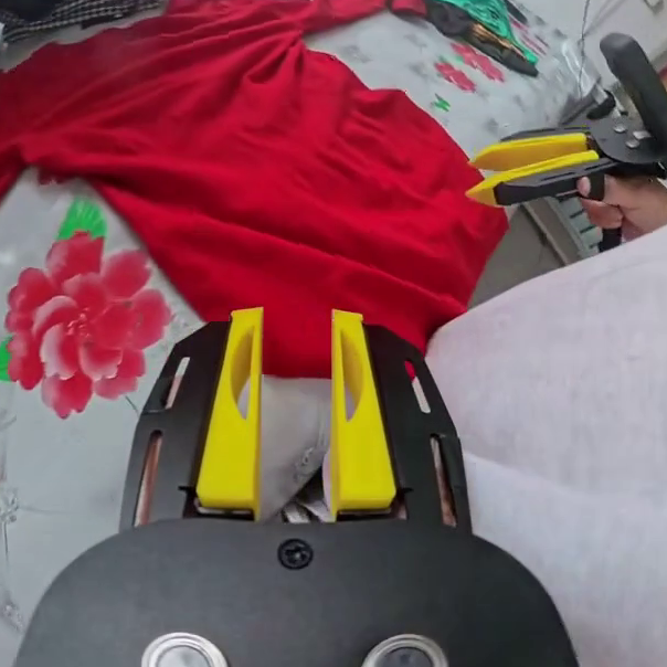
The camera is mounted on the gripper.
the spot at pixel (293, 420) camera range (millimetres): 221
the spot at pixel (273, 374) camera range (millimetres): 220
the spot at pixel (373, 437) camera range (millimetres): 77
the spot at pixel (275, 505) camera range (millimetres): 216
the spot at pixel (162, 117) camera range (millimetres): 218
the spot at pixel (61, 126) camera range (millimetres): 182
